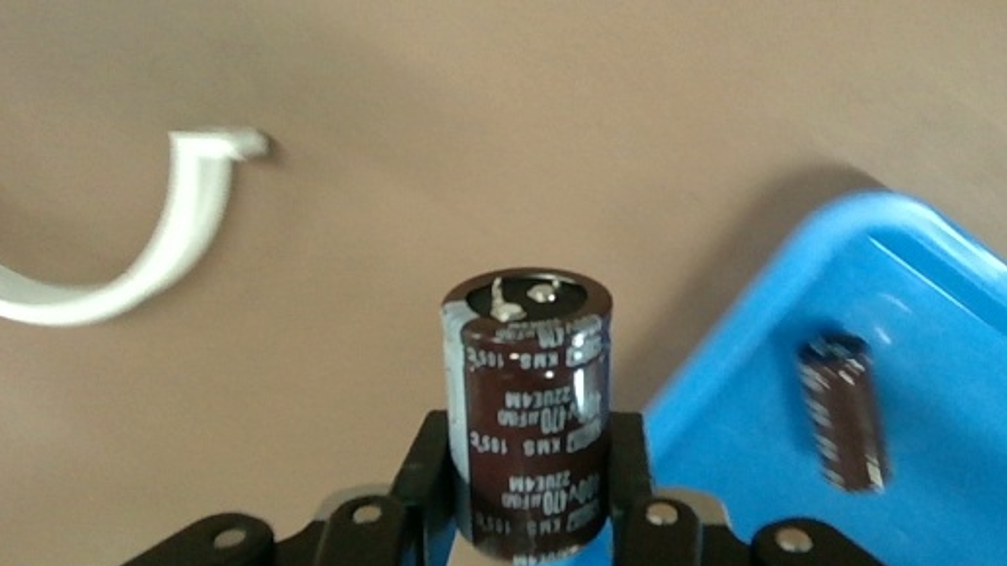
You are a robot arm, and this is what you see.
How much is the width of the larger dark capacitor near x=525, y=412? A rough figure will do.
Best guess: 3 centimetres.
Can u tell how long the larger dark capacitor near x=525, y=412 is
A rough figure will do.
Maybe 5 centimetres.
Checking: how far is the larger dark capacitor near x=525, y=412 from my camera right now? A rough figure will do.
Roughly 13 centimetres from the viewpoint.
